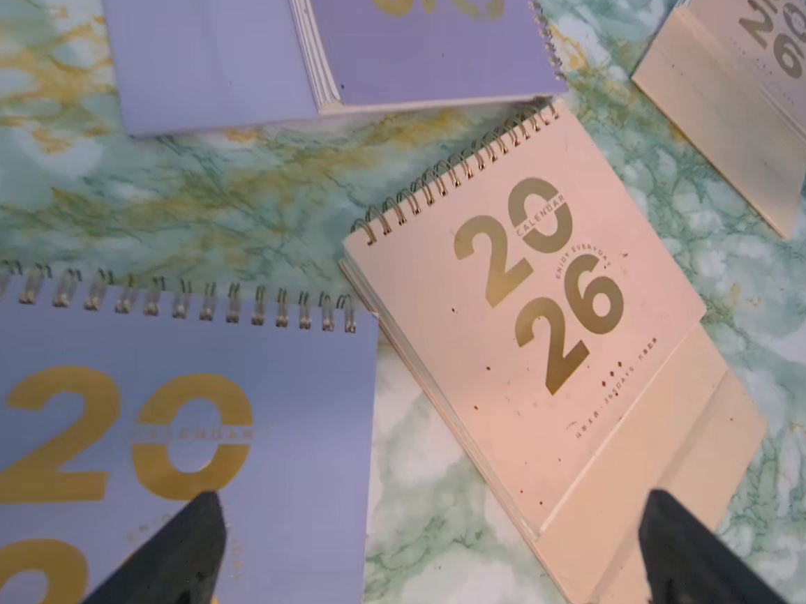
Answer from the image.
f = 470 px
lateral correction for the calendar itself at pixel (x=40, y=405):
Left
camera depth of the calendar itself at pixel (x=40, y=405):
14.8 centimetres
